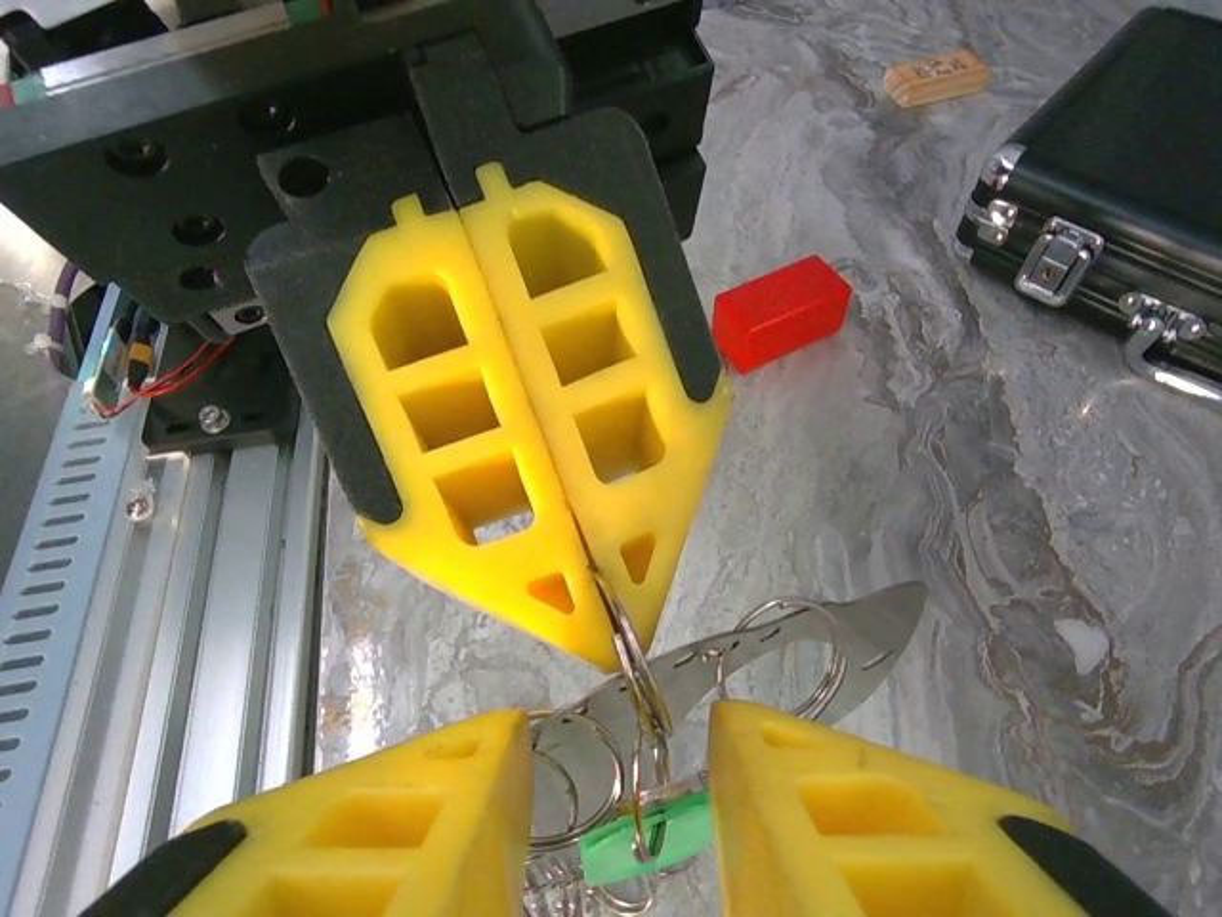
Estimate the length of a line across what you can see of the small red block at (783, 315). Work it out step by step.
Actual span ≈ 3.9 cm
Edge pixels: (766, 275), (798, 348)
Span in the image = √((798 − 766)² + (348 − 275)²) = 80 px
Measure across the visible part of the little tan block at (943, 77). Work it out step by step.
Actual span ≈ 6.8 cm
Edge pixels: (885, 91), (987, 67)
Span in the image = √((987 − 885)² + (91 − 67)²) = 105 px
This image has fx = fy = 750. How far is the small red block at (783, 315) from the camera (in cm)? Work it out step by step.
Depth = focal length × actual span / span in the image = 750 × 3.9 / 80 = 36.6 cm
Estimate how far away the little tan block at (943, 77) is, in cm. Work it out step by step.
Depth = focal length × actual span / span in the image = 750 × 6.8 / 105 = 48.6 cm
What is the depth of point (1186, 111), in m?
0.361
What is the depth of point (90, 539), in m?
0.326
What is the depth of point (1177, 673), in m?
0.275
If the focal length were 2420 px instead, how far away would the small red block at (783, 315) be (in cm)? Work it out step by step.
Depth = focal length × actual span / span in the image = 2420 × 3.9 / 80 = 118.0 cm
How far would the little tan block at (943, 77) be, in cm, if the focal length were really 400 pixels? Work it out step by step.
Depth = focal length × actual span / span in the image = 400 × 6.8 / 105 = 25.9 cm
